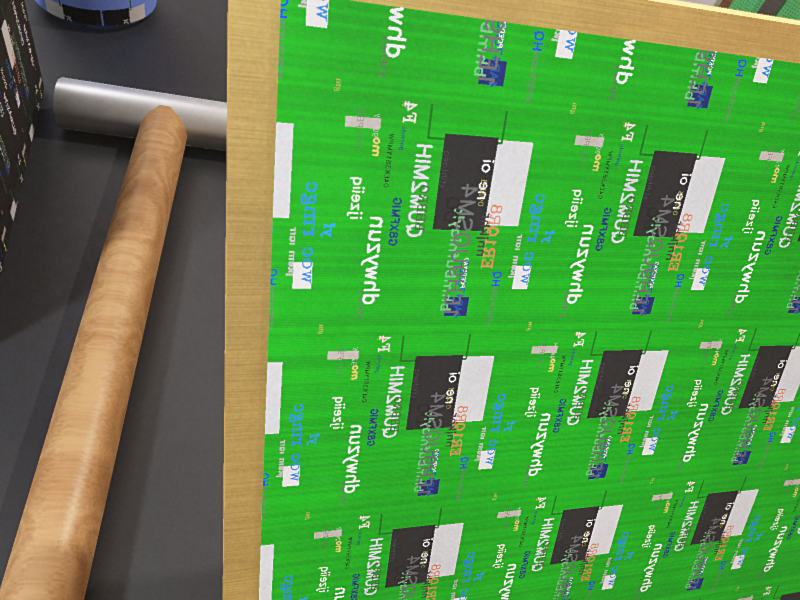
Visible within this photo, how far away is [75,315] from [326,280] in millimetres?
193

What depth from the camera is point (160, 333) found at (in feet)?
0.933

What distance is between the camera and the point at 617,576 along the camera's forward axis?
20.3 cm

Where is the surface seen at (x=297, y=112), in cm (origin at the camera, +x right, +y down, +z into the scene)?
(-2.0, -3.6, 12.2)

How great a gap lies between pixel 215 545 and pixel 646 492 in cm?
15.4

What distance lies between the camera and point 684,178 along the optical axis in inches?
5.98

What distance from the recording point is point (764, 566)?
22.4 cm

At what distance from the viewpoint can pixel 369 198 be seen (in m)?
0.132

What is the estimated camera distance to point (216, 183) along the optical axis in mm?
351

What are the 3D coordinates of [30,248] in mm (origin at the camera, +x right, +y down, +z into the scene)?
(-174, -24, 296)

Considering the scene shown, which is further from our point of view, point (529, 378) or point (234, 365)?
point (529, 378)

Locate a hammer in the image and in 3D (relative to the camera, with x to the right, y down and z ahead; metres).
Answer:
(104, 331), at (-0.118, 0.013, 0.250)

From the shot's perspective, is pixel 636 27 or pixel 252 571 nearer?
pixel 636 27

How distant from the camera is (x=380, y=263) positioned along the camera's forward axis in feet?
0.455

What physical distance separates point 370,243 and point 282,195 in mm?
22

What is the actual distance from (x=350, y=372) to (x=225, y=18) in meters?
0.398

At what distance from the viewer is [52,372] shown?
0.261 m

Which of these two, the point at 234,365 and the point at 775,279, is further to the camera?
the point at 775,279
